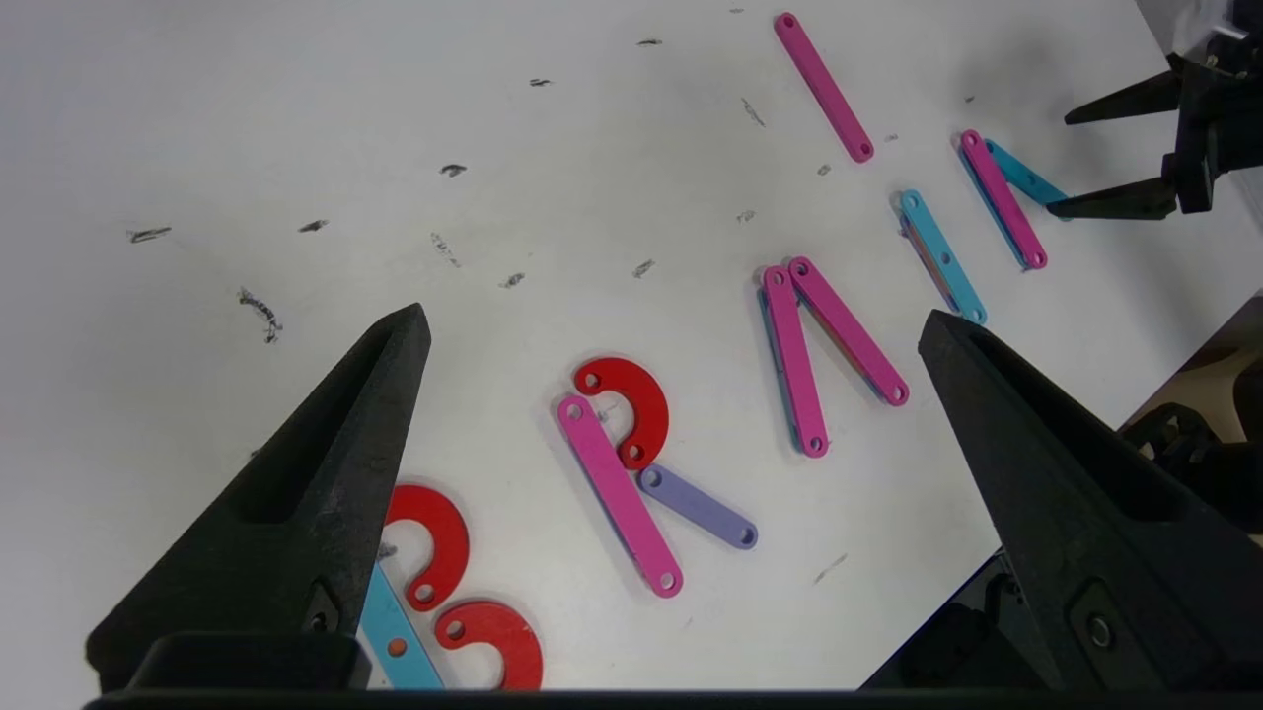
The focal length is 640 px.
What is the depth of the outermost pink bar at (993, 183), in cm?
53.0
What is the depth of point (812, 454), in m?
0.418
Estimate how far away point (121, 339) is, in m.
0.313
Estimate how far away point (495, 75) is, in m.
0.407
